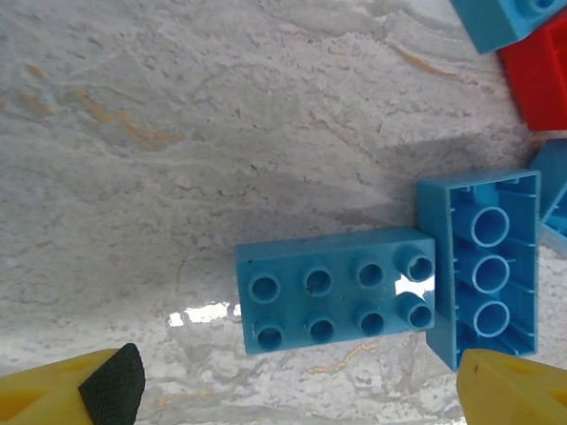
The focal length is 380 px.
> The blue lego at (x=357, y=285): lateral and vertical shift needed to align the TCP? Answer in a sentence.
The horizontal and vertical correction to target the blue lego at (x=357, y=285) is 0.019 m to the right and 0.005 m up.
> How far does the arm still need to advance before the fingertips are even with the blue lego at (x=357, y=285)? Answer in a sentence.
In the pointing direction, the distance still to close between the jaws and the blue lego at (x=357, y=285) is 0.030 m.
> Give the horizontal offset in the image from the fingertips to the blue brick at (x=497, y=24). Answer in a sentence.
Measured left/right from the fingertips, the blue brick at (x=497, y=24) sits 0.060 m to the right.
